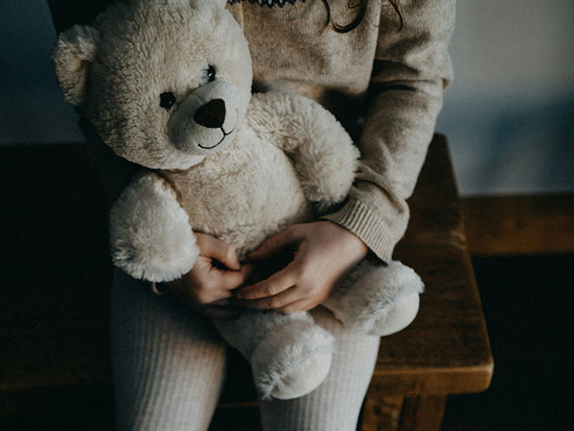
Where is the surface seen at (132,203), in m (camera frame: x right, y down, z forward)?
(-0.17, -0.01, 0.50)

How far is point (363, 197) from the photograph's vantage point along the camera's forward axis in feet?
1.87

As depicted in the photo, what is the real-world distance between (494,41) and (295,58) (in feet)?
1.55

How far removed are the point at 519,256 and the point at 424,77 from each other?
77 cm

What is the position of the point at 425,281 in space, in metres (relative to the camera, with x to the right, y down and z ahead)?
(0.21, 0.10, 0.71)

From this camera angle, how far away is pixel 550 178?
1134mm

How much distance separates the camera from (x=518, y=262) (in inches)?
46.9

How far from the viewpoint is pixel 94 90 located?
1.43ft

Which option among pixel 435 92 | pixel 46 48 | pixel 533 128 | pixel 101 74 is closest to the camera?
pixel 101 74

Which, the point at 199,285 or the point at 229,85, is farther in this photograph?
the point at 199,285

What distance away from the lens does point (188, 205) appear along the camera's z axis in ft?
1.70

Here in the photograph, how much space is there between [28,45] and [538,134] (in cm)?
107

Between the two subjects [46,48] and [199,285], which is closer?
[199,285]

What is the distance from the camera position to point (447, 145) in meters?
0.93

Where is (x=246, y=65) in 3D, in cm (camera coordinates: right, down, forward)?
(-4, -15, 46)

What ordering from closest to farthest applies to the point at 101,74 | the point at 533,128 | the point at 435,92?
the point at 101,74
the point at 435,92
the point at 533,128

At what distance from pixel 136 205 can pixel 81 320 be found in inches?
11.8

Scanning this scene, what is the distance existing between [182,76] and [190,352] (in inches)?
13.6

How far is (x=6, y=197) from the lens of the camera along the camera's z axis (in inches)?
34.0

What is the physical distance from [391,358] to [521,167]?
70 cm

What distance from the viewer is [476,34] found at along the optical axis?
85 cm

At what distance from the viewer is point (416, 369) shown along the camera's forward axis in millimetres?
622

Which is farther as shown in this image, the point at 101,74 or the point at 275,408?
the point at 275,408
